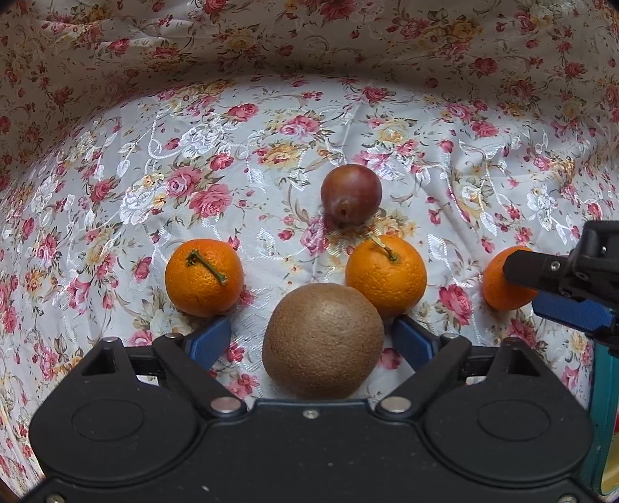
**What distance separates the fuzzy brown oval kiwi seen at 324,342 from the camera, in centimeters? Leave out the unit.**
10.1

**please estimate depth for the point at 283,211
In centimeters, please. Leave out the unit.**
17.6

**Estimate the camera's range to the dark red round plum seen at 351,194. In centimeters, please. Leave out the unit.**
14.9

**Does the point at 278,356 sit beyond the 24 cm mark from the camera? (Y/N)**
N

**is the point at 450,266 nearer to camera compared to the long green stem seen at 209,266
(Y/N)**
N

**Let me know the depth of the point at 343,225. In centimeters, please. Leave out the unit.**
17.3

